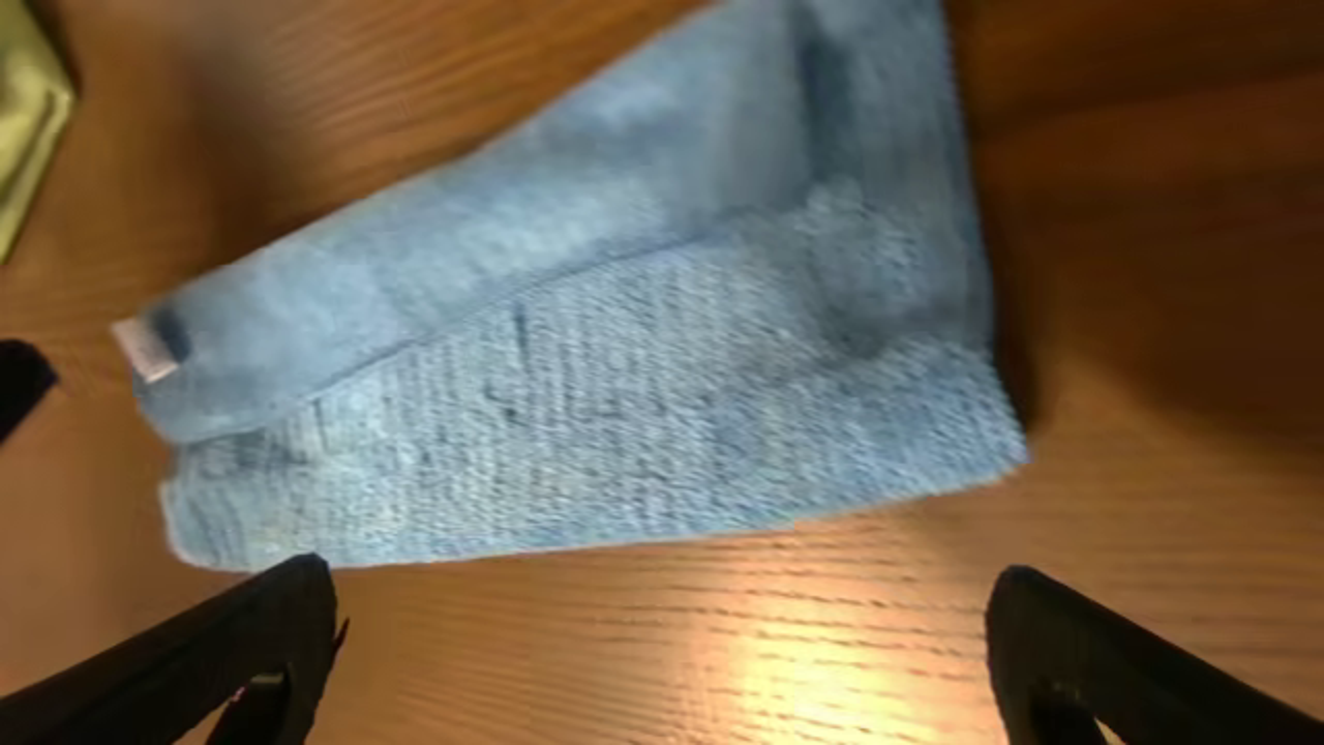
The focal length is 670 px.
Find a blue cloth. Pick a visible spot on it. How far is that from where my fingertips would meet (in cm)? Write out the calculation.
Where the fingertips would meet: at (654, 616), depth ≈ 9.5 cm
Blue cloth: at (627, 338), depth ≈ 18.3 cm
Ahead = object depth - fingertip depth = 18.3 - 9.5 = 8.8 cm
Right of the fingertips ≈ -0.7 cm
Down from the fingertips ≈ -4.3 cm
Straight-line distance = √(ahead² + right² + down²) = √(8.8² + (-0.7)² + (-4.3)²) = 9.8 cm
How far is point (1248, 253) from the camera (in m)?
0.12
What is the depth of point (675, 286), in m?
0.17
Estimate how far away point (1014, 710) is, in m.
0.09
